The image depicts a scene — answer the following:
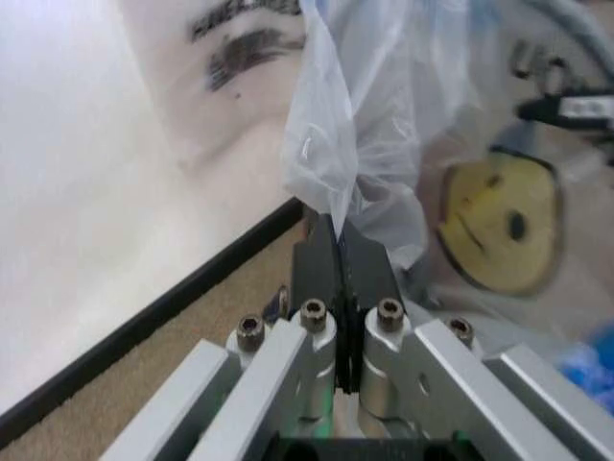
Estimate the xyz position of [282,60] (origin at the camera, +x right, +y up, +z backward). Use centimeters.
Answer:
(-3.1, 17.6, -42.7)

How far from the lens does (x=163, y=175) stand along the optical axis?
44.2 centimetres

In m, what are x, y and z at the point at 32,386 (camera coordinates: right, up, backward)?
(-0.424, -0.180, -0.481)

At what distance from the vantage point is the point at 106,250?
1.465 ft

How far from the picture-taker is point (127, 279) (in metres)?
0.490

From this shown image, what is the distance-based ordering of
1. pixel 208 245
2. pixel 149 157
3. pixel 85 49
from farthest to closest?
pixel 208 245 > pixel 149 157 > pixel 85 49

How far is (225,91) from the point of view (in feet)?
1.415

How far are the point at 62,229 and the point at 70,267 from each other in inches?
2.03

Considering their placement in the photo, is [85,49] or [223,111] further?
[223,111]

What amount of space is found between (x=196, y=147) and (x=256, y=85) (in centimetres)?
11.0

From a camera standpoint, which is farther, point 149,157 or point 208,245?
point 208,245

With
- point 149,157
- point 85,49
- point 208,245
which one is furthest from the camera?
point 208,245

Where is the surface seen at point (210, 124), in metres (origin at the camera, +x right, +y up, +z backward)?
(-0.133, 0.113, -0.437)

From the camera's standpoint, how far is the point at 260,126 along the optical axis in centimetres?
50.4

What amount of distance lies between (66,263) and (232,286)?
0.863ft

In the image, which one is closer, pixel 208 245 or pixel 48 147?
pixel 48 147

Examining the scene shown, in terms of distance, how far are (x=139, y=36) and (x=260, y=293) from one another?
368 millimetres

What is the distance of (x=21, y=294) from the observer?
0.404 metres

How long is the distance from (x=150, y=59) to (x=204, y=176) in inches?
6.33

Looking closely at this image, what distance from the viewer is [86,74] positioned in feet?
1.096

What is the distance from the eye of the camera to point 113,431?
49.7cm

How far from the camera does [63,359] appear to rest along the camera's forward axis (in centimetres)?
49.2

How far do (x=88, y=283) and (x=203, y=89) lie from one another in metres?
0.274
